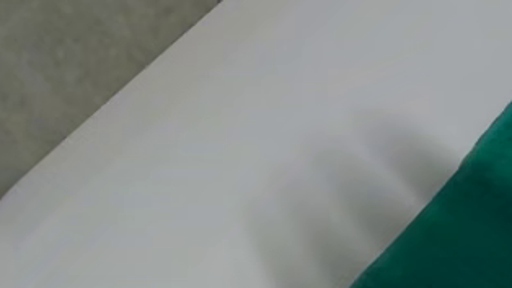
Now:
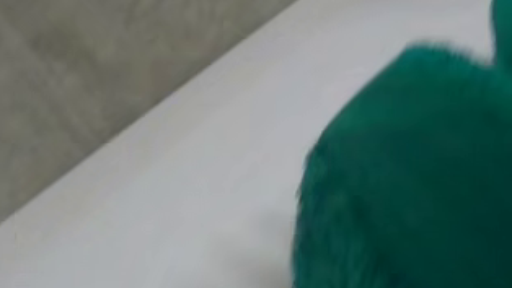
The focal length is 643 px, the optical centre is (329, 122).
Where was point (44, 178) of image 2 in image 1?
out of view
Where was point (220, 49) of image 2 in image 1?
out of view
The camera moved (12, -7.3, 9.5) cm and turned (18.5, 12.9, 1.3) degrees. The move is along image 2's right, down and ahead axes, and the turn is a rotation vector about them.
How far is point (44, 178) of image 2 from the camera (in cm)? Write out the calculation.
Match in image 1: out of view, so can't triangulate
Estimated depth ≈ 61.2 cm
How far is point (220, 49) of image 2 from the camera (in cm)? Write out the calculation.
Match in image 1: out of view, so can't triangulate
Estimated depth ≈ 69.9 cm
